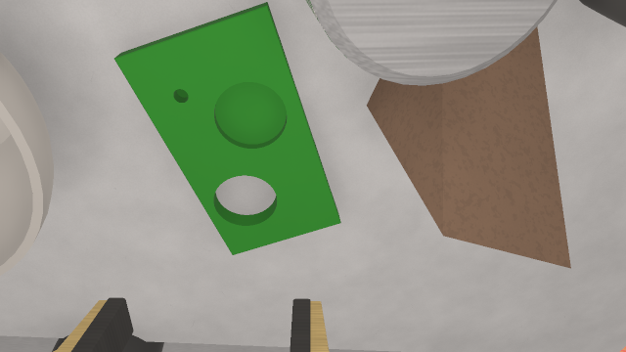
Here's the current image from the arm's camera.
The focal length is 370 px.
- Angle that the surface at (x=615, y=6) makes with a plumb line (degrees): 8°
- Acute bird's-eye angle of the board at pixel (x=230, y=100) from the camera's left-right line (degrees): 73°
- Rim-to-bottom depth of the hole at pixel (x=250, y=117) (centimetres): 0.6 cm
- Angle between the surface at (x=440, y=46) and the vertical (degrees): 90°
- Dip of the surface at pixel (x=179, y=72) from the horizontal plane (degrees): 0°
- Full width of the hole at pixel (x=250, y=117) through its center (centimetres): 4.1 cm
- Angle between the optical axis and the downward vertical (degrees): 34°
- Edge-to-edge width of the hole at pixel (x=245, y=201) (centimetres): 4.1 cm
